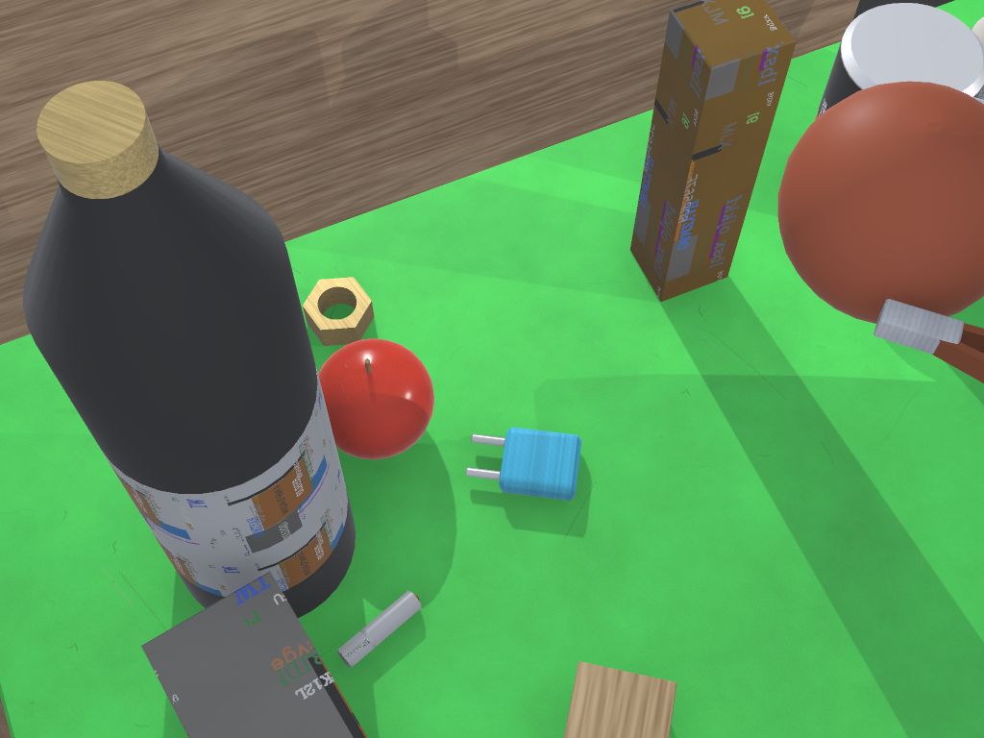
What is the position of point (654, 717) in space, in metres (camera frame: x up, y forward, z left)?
(-0.148, 0.532, -0.069)

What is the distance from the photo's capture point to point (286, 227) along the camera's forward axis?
1070mm

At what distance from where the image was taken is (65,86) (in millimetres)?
845

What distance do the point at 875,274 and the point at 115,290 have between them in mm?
218

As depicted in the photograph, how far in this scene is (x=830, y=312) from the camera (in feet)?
2.244

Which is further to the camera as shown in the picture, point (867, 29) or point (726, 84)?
point (867, 29)

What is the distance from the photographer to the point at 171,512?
480 mm

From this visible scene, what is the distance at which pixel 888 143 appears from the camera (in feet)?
1.038

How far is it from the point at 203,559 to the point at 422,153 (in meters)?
0.609

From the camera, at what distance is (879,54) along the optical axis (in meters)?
0.630

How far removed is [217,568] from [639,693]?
188mm

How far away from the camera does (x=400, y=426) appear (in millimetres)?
603

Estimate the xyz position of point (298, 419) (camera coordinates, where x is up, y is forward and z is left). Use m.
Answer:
(-0.019, 0.464, 0.072)

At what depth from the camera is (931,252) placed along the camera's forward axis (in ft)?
1.035

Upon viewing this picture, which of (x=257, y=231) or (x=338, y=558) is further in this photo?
(x=338, y=558)

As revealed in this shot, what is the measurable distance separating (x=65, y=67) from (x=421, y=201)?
28.6cm

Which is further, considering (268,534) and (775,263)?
(775,263)
